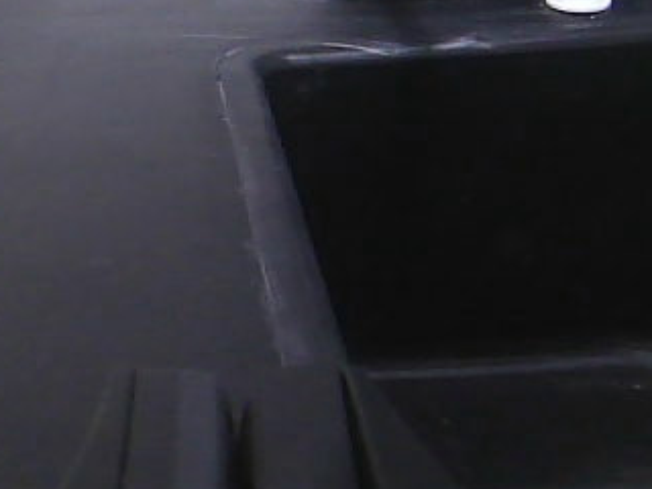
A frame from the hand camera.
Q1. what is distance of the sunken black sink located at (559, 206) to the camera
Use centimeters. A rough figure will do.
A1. 74 centimeters

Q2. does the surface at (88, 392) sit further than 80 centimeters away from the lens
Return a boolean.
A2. False

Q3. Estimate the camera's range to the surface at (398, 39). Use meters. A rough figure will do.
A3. 0.66 meters

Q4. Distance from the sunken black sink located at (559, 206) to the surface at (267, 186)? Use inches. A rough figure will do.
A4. 13 inches

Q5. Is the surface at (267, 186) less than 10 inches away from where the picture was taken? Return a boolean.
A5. False

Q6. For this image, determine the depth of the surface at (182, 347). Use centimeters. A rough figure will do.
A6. 38 centimeters

